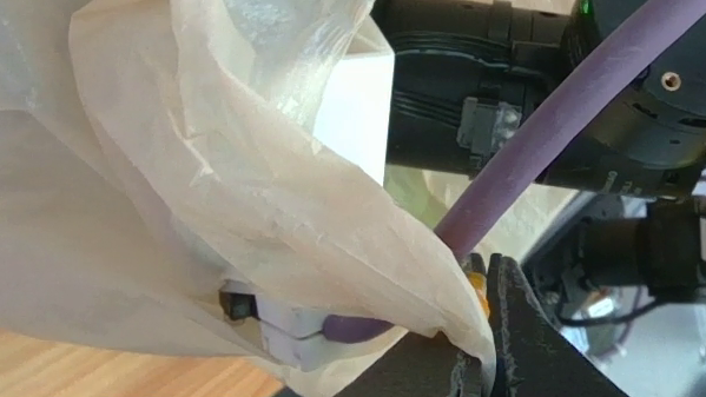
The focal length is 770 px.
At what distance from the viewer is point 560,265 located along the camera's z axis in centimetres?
63.7

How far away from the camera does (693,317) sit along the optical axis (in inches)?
35.44

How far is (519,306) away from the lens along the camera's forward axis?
0.381ft

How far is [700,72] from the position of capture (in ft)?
0.51

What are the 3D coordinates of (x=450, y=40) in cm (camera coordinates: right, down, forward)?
(2.8, -4.5, 21.7)

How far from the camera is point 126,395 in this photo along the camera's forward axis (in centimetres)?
36.3

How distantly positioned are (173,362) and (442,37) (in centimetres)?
23.3

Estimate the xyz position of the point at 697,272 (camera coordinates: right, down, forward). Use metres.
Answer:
(0.268, 0.059, 0.564)

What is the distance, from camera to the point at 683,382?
0.85 metres

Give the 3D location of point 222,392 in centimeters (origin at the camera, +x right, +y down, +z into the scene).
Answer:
(-6.2, 9.6, 39.9)

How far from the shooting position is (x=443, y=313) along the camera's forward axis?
0.10 meters

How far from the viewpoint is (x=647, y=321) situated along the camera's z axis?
0.79 meters

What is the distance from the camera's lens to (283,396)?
0.43 metres
